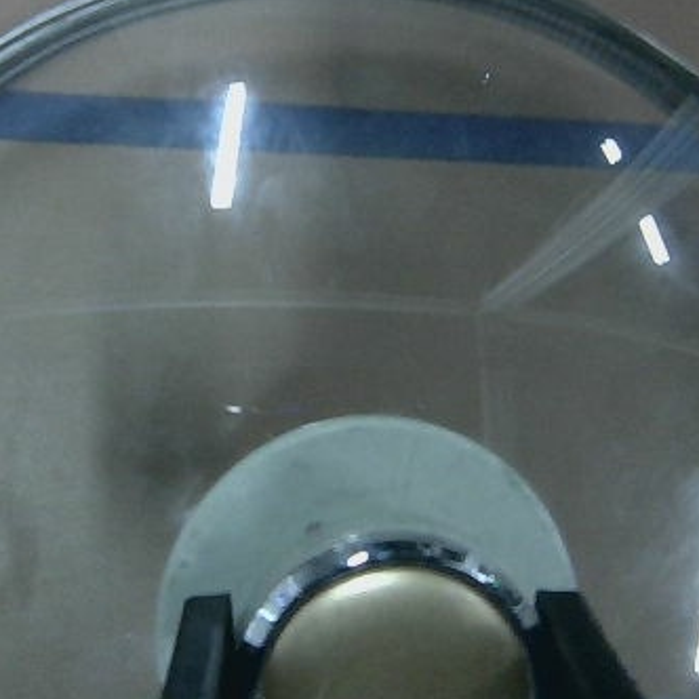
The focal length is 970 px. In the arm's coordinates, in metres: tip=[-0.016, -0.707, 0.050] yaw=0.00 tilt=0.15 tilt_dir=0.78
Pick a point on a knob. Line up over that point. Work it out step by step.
Knob: at (394, 666)
Spot straight below the gripper: (380, 652)
Gap right in the picture ≈ -0.003 m
Gap up in the picture ≈ 0.007 m
Picture right, in the arm's axes = (cos(yaw), sin(yaw)) = (cos(0.00), sin(0.00)) = (1.000, 0.000)
Picture up, in the arm's axes = (-sin(yaw), cos(yaw)) = (0.000, 1.000)
Move = gap right * picture right + gap up * picture up = -0.003 * (1.000, 0.000) + 0.007 * (0.000, 1.000) = (-0.003, 0.007) m
New position = tip + move = (-0.016, -0.707) + (-0.003, 0.007) = (-0.019, -0.700) m
Distance to move = sqrt((-0.003)^2 + 0.007^2) = 0.008 m
Already lined up (within 0.02 m)? 0.008 < 0.02, so yes
